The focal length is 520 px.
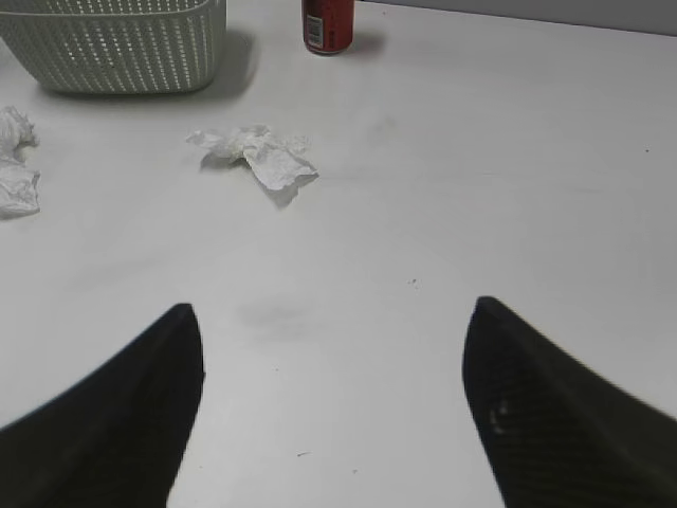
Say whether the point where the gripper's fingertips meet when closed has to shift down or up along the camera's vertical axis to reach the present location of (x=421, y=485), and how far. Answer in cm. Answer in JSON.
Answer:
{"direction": "down", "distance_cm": 11.7}

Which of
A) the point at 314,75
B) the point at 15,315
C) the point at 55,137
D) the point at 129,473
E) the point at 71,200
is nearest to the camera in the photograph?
the point at 129,473

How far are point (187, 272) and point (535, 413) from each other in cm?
33.6

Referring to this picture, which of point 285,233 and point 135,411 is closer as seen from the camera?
point 135,411

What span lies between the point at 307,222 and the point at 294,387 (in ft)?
0.45

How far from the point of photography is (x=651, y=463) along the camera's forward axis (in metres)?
0.06

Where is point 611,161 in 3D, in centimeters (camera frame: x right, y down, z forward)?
(24.1, -6.5, 46.5)

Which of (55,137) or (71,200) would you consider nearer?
(71,200)

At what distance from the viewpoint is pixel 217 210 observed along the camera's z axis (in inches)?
16.89

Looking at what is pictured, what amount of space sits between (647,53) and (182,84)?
0.50m

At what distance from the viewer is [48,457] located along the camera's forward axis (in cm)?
6.4

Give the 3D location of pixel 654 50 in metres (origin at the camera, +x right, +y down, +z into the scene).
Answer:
(0.344, -0.203, 0.574)

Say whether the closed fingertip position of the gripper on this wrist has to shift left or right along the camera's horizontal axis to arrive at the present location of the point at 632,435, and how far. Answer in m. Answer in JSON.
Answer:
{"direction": "right", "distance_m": 0.040}

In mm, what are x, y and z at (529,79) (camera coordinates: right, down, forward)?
(195, -160, 541)

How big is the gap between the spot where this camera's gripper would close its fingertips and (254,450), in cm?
22.0

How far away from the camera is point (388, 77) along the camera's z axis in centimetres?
54.3

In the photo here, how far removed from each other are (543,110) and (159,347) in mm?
496

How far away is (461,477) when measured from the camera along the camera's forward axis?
0.30 metres

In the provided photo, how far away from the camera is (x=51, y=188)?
44.4 centimetres

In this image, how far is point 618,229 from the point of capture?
416mm

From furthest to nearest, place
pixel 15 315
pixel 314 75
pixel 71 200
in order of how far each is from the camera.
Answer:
pixel 314 75 → pixel 71 200 → pixel 15 315

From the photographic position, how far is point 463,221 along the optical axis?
0.42 metres

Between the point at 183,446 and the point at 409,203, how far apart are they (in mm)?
345

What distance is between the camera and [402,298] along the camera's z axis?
37.5 centimetres

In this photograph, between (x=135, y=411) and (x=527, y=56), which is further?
(x=527, y=56)

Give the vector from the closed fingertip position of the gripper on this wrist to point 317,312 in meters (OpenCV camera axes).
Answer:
(-0.015, 0.030, 0.247)

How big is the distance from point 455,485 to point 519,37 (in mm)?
489
